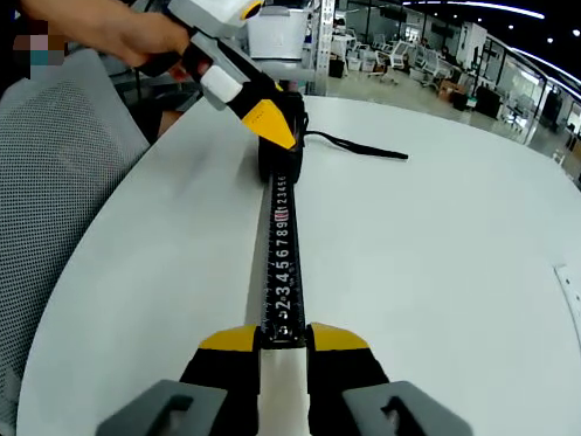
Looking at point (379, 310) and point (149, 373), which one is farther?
point (379, 310)

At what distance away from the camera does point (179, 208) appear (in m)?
0.233

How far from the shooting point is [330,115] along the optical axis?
41.7 cm

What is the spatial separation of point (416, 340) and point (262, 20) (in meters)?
1.187

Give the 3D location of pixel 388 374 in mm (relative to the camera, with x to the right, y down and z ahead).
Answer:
(66, 105, 132)

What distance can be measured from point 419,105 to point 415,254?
3637 millimetres

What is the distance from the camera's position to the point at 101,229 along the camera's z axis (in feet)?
0.672

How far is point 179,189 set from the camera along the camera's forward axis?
0.253m

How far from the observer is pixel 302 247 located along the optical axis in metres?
0.207

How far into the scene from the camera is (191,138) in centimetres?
33.9

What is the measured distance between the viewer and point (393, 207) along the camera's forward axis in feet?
0.816

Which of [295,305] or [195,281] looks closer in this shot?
[295,305]

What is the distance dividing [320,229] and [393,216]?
0.080 m

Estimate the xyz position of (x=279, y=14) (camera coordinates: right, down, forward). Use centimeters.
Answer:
(-4.1, -87.4, 80.2)

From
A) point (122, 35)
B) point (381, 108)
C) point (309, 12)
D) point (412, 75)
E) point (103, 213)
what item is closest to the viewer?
point (122, 35)

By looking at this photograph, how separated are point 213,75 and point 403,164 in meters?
0.266

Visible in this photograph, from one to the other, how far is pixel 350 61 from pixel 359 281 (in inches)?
174.46

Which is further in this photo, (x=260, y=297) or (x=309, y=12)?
(x=309, y=12)

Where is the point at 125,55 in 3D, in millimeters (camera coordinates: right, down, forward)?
(-164, -160, 165)

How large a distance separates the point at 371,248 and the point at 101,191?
0.326 m

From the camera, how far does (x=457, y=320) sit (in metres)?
0.156

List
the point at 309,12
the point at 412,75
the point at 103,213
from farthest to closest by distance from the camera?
the point at 412,75 → the point at 309,12 → the point at 103,213

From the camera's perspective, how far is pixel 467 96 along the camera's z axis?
310.3 cm
